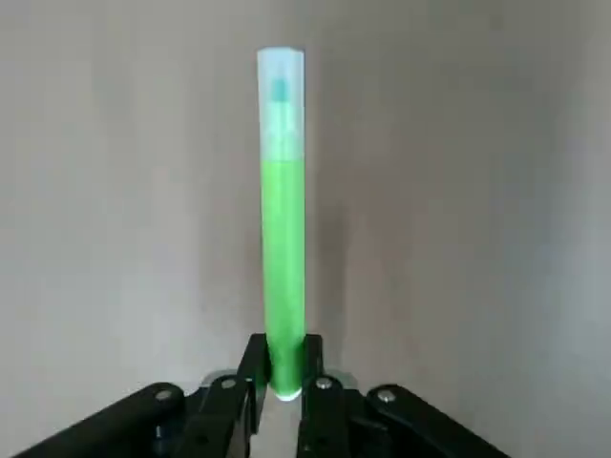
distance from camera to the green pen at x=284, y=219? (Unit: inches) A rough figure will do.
5 in, roughly.
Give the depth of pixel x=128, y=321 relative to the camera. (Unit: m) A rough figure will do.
Pixel x=128, y=321 sits about 0.23 m away.
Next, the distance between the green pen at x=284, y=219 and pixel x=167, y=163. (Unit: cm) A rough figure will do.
roughly 13 cm
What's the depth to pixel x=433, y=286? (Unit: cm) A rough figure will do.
23 cm from the camera.
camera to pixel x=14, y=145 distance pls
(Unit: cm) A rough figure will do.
I'd estimate 22 cm.
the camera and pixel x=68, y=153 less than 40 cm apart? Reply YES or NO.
YES
